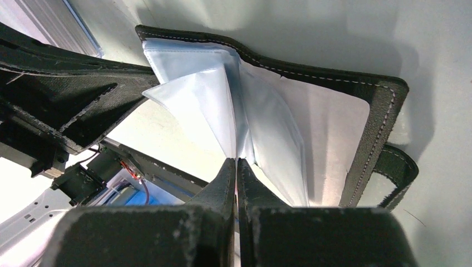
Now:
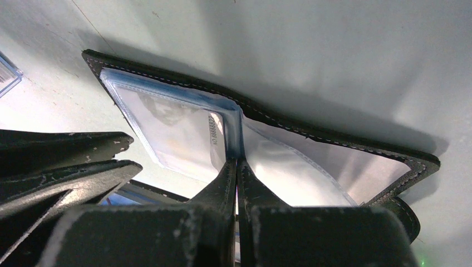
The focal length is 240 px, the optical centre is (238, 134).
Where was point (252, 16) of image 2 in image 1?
out of view
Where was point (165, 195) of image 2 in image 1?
[192, 182]
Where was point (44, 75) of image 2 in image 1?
[109, 51]
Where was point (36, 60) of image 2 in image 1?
[105, 37]
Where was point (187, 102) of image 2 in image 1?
[201, 57]
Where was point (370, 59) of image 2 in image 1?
out of view
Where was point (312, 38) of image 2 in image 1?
out of view
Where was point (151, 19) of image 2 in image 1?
out of view
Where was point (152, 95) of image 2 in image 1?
[177, 53]
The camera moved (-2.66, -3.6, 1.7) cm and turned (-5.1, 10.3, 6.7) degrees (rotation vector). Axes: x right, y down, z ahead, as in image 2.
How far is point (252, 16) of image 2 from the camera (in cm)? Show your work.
In image 1: out of view, so can't triangulate
Depth ≈ 7.1 cm
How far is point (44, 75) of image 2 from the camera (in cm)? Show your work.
In image 1: (109, 51)
Lens distortion: small
With the camera's turn undone = (109, 51) rotated by (5.1, -10.3, -6.7) degrees = (28, 35)
Shift in y = 35 − 75 = -40 px
Pixels from centre = 35 − 134 = -99 px
Depth = (focal length × move down − pixels from centre × move ahead) / shift = (240 × (-3.6) − (-99) × 1.7) / (-40) = (-864 − (-168.3)) / (-40) = -695.7 / (-40) = 17.4 cm
